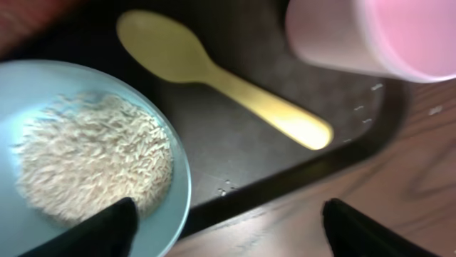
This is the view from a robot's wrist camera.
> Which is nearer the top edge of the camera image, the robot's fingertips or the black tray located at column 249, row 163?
The black tray located at column 249, row 163 is nearer the top of the camera image than the robot's fingertips.
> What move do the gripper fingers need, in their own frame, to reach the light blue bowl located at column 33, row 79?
Approximately 3.7 inches to the left, 1.8 inches up and 1.5 inches forward.
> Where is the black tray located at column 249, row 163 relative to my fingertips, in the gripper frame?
In the end effector's own frame, reaching the black tray located at column 249, row 163 takes a move of 0.6 inches to the right, 1.0 inches down and 2.9 inches forward.
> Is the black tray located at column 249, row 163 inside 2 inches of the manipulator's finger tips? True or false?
False.
